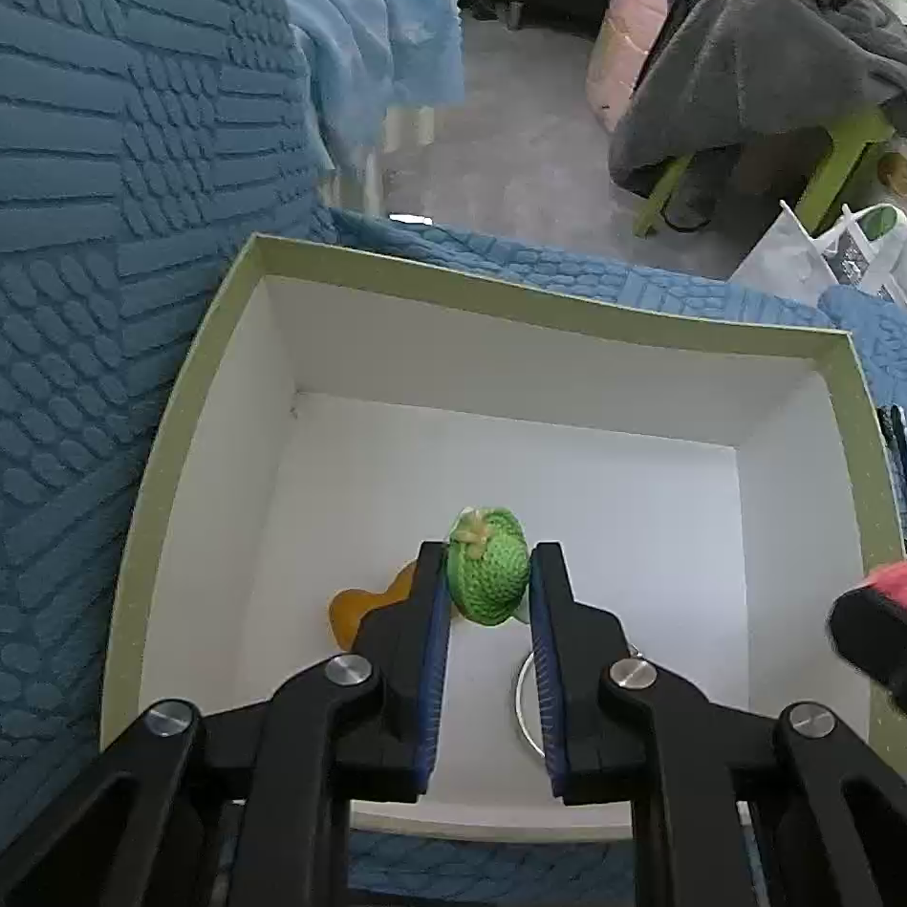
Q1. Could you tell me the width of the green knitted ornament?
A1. ~1.6 cm

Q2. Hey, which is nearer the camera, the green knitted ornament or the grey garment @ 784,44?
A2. The green knitted ornament

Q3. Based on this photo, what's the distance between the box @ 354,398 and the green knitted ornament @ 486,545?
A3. ~18.8 cm

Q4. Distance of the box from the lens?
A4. ~28.5 cm

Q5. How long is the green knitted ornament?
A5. ~2.3 cm

